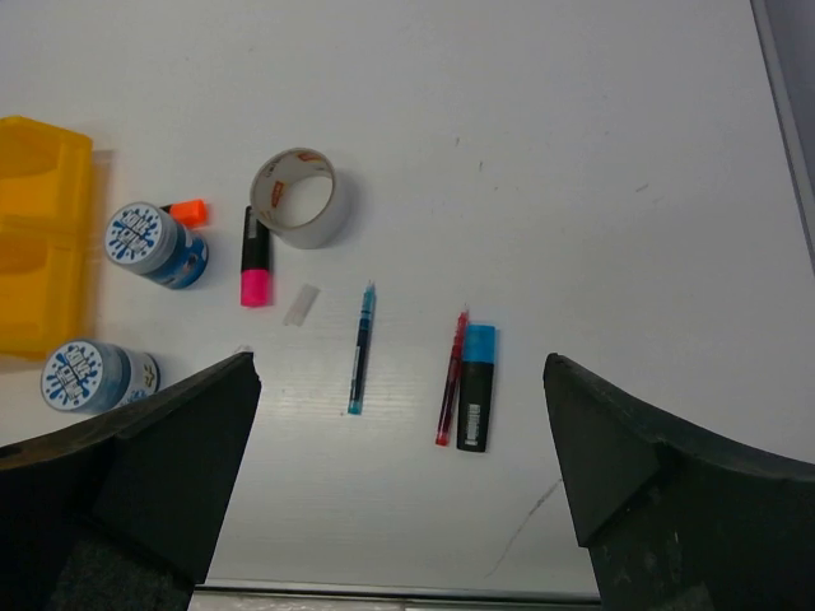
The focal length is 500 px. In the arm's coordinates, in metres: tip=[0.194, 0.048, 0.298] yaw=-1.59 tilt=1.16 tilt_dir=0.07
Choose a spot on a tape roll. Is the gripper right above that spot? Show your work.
Tape roll: pixel (287, 168)
Spot straight below the gripper: (477, 416)
Offset right in the image ≈ -0.178 m
Offset up in the image ≈ 0.236 m
Image right, in the arm's axes = (cos(yaw), sin(yaw)) = (cos(-1.59), sin(-1.59)) = (-0.019, -1.000)
Image up, in the arm's axes = (-sin(yaw), cos(yaw)) = (1.000, -0.019)
Move = offset right * image right + offset up * image up = -0.178 * (-0.019, -1.000) + 0.236 * (1.000, -0.019) = (0.239, 0.174) m
Goal = tip + move = (0.194, 0.048) + (0.239, 0.174) = (0.433, 0.222) m
Distance to move = sqrt(0.239^2 + 0.174^2) = 0.296 m
Lined up (within 0.02 m)? 0.296 >= 0.02, so no
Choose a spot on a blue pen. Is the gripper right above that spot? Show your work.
Blue pen: pixel (366, 318)
Spot straight below the gripper: (477, 416)
Offset right in the image ≈ -0.099 m
Offset up in the image ≈ 0.087 m
Image right, in the arm's axes = (cos(yaw), sin(yaw)) = (cos(-1.59), sin(-1.59)) = (-0.019, -1.000)
Image up, in the arm's axes = (-sin(yaw), cos(yaw)) = (1.000, -0.019)
Move = offset right * image right + offset up * image up = -0.099 * (-0.019, -1.000) + 0.087 * (1.000, -0.019) = (0.089, 0.097) m
Goal = tip + move = (0.194, 0.048) + (0.089, 0.097) = (0.283, 0.145) m
Distance to move = sqrt(0.089^2 + 0.097^2) = 0.132 m
Lined up (within 0.02 m)? 0.132 >= 0.02, so no
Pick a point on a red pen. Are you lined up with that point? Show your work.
Red pen: pixel (453, 369)
Spot straight below the gripper: (477, 416)
Offset right in the image ≈ -0.020 m
Offset up in the image ≈ 0.041 m
Image right, in the arm's axes = (cos(yaw), sin(yaw)) = (cos(-1.59), sin(-1.59)) = (-0.019, -1.000)
Image up, in the arm's axes = (-sin(yaw), cos(yaw)) = (1.000, -0.019)
Move = offset right * image right + offset up * image up = -0.020 * (-0.019, -1.000) + 0.041 * (1.000, -0.019) = (0.041, 0.019) m
Goal = tip + move = (0.194, 0.048) + (0.041, 0.019) = (0.235, 0.067) m
Distance to move = sqrt(0.041^2 + 0.019^2) = 0.045 m
Lined up (within 0.02 m)? 0.045 >= 0.02, so no
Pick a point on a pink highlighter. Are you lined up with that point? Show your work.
Pink highlighter: pixel (256, 260)
Spot straight below the gripper: (477, 416)
Offset right in the image ≈ -0.207 m
Offset up in the image ≈ 0.147 m
Image right, in the arm's axes = (cos(yaw), sin(yaw)) = (cos(-1.59), sin(-1.59)) = (-0.019, -1.000)
Image up, in the arm's axes = (-sin(yaw), cos(yaw)) = (1.000, -0.019)
Move = offset right * image right + offset up * image up = -0.207 * (-0.019, -1.000) + 0.147 * (1.000, -0.019) = (0.151, 0.204) m
Goal = tip + move = (0.194, 0.048) + (0.151, 0.204) = (0.345, 0.252) m
Distance to move = sqrt(0.151^2 + 0.204^2) = 0.254 m
Lined up (within 0.02 m)? 0.254 >= 0.02, so no
